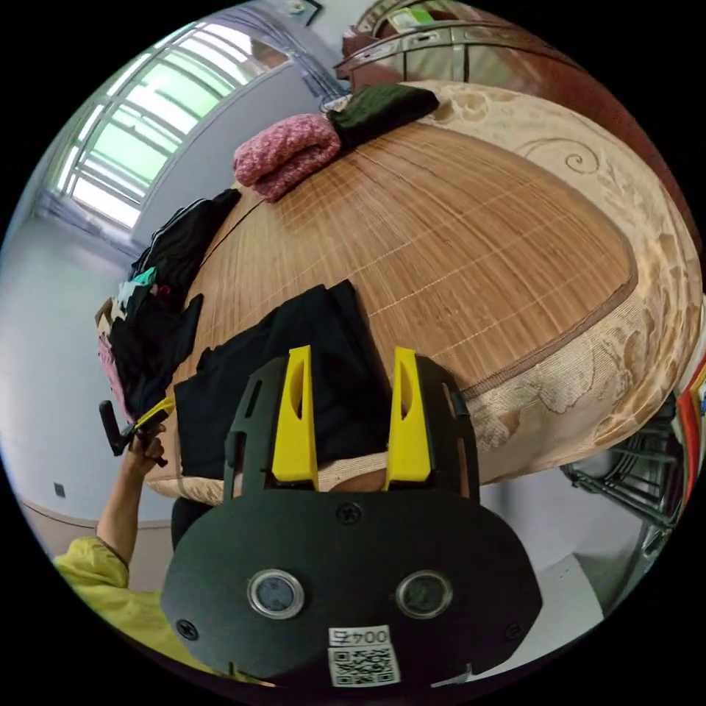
Taking depth into account, what's the distance between the spot at pixel (371, 363) and the spot at pixel (351, 325)? Round it. Tell me briefly. I get 5 cm.
Tell me how far into the scene the spot at pixel (241, 336) sits, measured from the camera. Round it. Tell me briefly. Its depth is about 33 cm.
Range to the spot at pixel (207, 223)? Round it. Tell me briefly. It's 67 cm away.
How far away does the spot at pixel (371, 363) sit from the point where this was shot? Round it. Tell me briefly. Approximately 22 cm.
Guess how far the spot at pixel (505, 229) is from the lens. Round it. Tell me briefly. Looks like 18 cm.
Looking at this photo, is the spot at pixel (508, 226) or the spot at pixel (350, 257) farther from where the picture was taken? Tell me briefly. That's the spot at pixel (350, 257).
